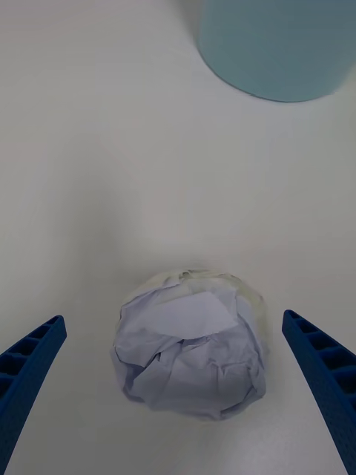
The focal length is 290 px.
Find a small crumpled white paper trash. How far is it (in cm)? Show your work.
Position in the image: (191, 347)
Endpoints: (186, 414), (194, 270)
Span in pixels = √((194 − 186)² + (414 − 270)²) = 144 px
Actual span ≈ 5.9 cm
Depth = focal length × actual span ÷ span in pixels = 290 × 5.9 ÷ 144 = 11.9 cm
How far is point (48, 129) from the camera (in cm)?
23.4
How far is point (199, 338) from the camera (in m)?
0.110
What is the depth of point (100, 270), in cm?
18.6
